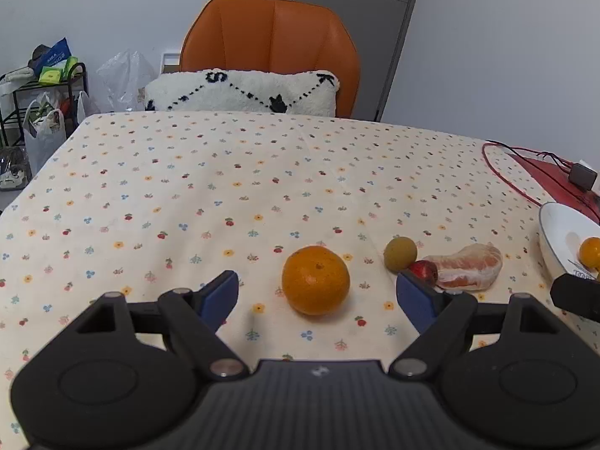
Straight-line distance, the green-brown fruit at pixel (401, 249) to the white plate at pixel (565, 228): 274 mm.
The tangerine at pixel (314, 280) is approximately 40 mm in width.
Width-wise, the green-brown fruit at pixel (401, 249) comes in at 28 mm.
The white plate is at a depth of 314 mm.
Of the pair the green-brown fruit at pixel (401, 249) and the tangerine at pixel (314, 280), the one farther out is the green-brown fruit.
